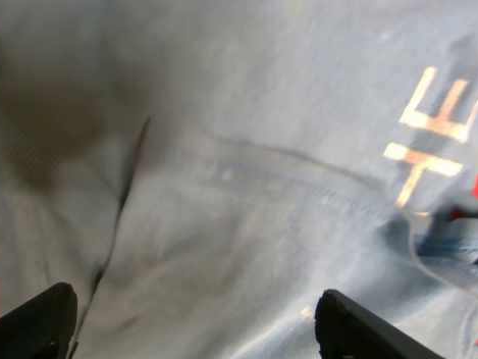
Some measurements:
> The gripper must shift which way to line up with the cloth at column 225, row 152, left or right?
The cloth at column 225, row 152? right.
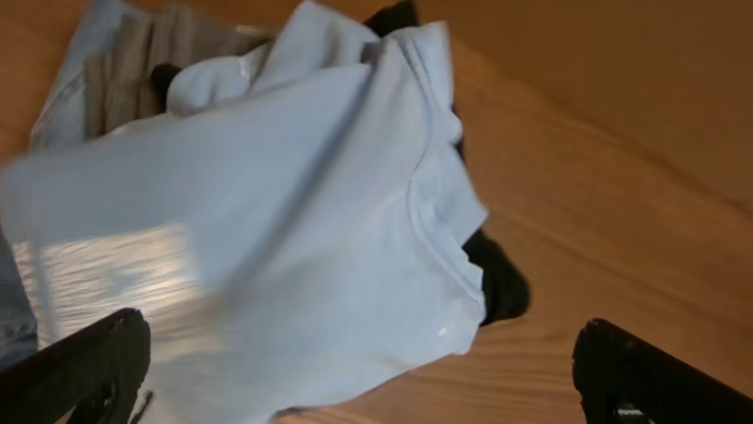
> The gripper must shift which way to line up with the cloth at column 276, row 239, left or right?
The cloth at column 276, row 239? left.
